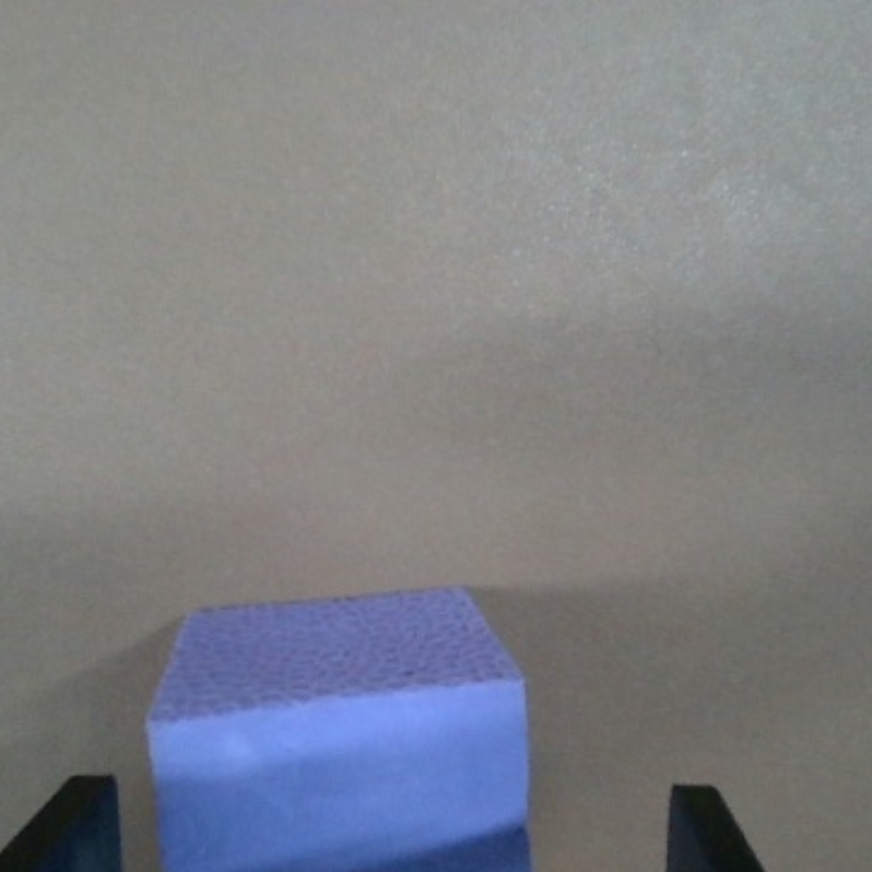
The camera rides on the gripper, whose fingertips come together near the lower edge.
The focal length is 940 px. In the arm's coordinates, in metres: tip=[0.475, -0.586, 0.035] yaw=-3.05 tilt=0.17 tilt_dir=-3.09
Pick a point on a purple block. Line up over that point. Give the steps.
Purple block: at (343, 837)
Spot straight below the gripper: (394, 830)
Gap right in the picture ≈ -0.009 m
Gap up in the picture ≈ 0.009 m
Picture right, in the arm's axes = (cos(yaw), sin(yaw)) = (cos(-3.05), sin(-3.05)) = (-0.996, -0.091)
Picture up, in the arm's axes = (-sin(yaw), cos(yaw)) = (0.091, -0.996)
Move = gap right * picture right + gap up * picture up = -0.009 * (-0.996, -0.091) + 0.009 * (0.091, -0.996) = (0.010, -0.008) m
New position = tip + move = (0.475, -0.586) + (0.010, -0.008) = (0.485, -0.594) m
Distance to move = sqrt(0.010^2 + (-0.008)^2) = 0.013 m
Lined up already (within 0.02 m)? 0.013 < 0.02, so yes
